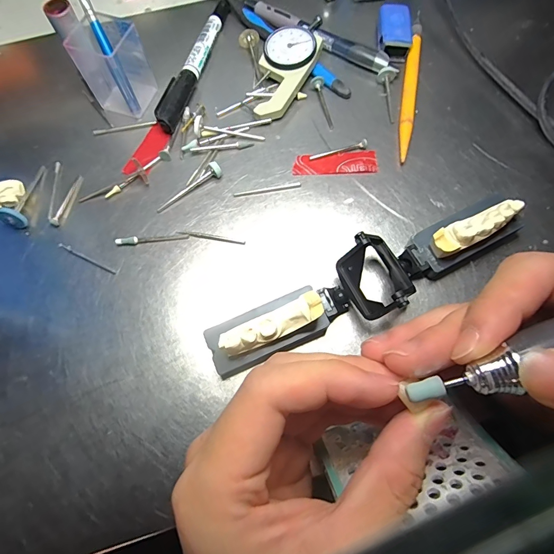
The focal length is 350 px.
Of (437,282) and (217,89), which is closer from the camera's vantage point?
(437,282)

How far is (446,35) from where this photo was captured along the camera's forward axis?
0.28 m

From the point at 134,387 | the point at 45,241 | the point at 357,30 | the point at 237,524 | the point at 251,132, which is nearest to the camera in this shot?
the point at 237,524

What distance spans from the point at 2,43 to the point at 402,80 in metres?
0.32

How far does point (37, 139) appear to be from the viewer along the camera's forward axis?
250mm

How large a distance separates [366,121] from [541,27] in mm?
172

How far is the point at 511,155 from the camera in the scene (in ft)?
0.78

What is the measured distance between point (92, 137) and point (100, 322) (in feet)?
0.44

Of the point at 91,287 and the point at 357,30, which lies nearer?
the point at 91,287

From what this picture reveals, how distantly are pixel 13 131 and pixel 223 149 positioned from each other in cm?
15.3

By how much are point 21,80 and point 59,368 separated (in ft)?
0.74

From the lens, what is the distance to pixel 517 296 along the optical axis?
4.68 inches

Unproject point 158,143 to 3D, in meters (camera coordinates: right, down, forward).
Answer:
(-0.082, -0.092, 0.244)

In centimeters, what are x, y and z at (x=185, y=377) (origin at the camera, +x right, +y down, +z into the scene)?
(-4.9, 5.5, 19.1)

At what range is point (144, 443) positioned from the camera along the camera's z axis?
7.13 inches

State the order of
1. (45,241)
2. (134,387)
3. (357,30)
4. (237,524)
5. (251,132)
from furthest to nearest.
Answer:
1. (357,30)
2. (251,132)
3. (45,241)
4. (134,387)
5. (237,524)

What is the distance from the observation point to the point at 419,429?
0.12 m

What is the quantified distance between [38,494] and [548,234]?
316 millimetres

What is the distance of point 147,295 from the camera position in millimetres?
206

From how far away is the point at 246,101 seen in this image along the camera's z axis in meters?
0.26

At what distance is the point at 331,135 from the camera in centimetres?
24.5

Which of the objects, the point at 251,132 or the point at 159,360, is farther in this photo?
the point at 251,132

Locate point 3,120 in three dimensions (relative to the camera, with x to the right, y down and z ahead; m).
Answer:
(-0.198, -0.113, 0.256)
